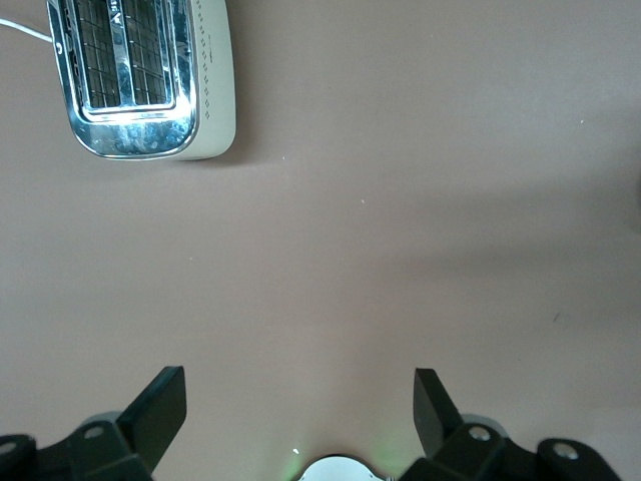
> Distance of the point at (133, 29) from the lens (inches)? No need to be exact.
17 in
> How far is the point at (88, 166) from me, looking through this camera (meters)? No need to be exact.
0.62 m
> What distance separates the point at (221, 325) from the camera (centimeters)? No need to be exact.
67 cm
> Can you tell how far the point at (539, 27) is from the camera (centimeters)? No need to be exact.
55 cm
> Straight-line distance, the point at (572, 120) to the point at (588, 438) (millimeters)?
550 mm
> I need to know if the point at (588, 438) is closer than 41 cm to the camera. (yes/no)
no
